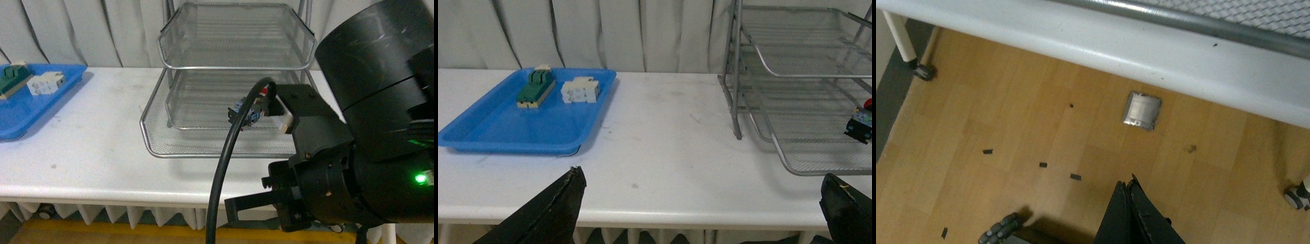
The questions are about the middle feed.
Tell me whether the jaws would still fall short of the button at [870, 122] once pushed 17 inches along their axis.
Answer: No
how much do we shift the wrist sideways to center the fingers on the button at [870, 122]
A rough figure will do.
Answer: Right: 10 inches
